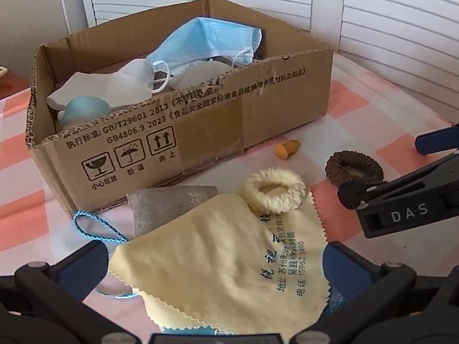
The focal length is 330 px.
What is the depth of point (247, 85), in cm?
24.1
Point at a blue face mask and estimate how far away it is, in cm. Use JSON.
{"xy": [203, 38], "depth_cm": 37.2}
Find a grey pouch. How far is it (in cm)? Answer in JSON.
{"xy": [156, 207], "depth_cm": 21.0}
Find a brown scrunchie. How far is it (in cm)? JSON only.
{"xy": [348, 164], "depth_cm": 25.1}
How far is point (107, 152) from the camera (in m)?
0.217
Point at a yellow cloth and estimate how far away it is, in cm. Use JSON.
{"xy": [220, 266], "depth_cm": 18.5}
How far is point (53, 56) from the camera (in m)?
0.372
